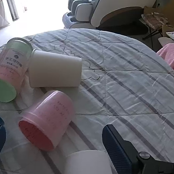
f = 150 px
Between the spot at pixel <64, 46> and the green lid @ <1, 90>, the one that lies farther from the camera is the spot at pixel <64, 46>.
The distance between the lens and the spot at pixel <121, 39> is 38.3 cm.
The spot at pixel <74, 1> lies at roughly 154.5 cm from the camera.
In camera coordinates, the spot at pixel <3, 132> has a depth of 9.7 cm.
Measured from the camera, the closer of the spot at pixel <40, 120> and the spot at pixel <132, 107> is the spot at pixel <40, 120>.
Measured point to point, the green lid @ <1, 90> and the spot at pixel <121, 39> are 32.5 cm apart.
The spot at pixel <53, 7> appears at a camera distance of 255.8 cm.
